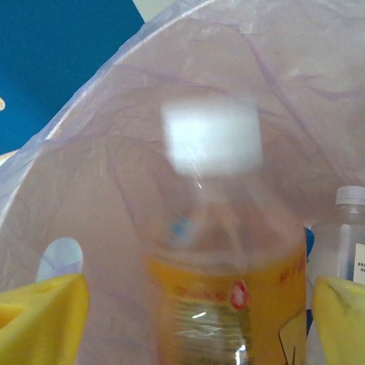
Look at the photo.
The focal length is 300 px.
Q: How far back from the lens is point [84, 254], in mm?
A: Around 174 millimetres
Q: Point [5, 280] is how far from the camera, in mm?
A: Around 128 millimetres
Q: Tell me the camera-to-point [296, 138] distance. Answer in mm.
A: Around 228 millimetres
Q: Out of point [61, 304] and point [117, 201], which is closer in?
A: Point [61, 304]
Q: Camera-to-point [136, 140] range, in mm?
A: Around 182 millimetres
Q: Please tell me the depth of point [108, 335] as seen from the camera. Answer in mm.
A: Around 179 millimetres
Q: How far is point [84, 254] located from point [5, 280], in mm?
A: Around 49 millimetres
